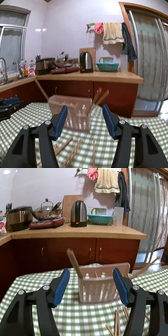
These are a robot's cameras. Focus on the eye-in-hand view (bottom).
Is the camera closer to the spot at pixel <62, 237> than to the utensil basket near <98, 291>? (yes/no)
No
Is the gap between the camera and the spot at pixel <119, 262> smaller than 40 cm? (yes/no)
No
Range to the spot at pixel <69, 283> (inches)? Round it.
Approx. 17 in
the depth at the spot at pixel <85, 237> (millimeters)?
Approx. 595 mm
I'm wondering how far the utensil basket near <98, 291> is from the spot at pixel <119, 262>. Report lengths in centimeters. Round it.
Approx. 50 cm
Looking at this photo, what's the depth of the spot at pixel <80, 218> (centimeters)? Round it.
Approx. 70 cm
